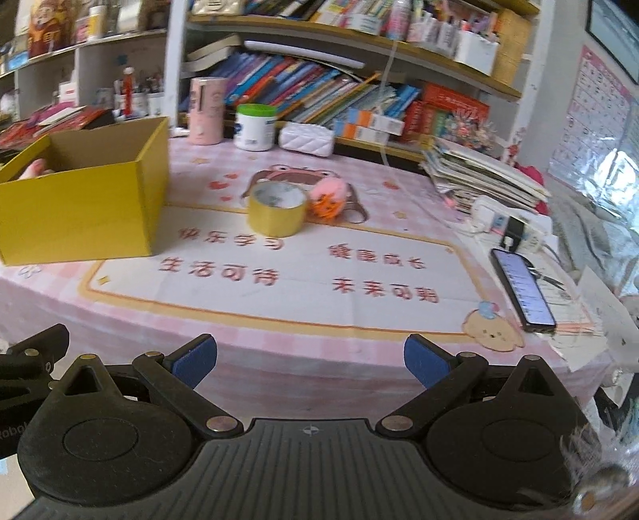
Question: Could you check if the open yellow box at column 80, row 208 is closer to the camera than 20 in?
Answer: yes

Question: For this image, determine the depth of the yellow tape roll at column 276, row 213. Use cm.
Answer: roughly 36.4 cm

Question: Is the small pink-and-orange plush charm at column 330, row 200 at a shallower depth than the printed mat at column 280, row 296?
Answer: no

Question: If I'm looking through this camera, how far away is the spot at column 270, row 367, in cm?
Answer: roughly 25.9 cm

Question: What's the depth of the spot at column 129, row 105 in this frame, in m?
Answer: roughly 0.615 m

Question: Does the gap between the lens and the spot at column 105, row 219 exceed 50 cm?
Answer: no

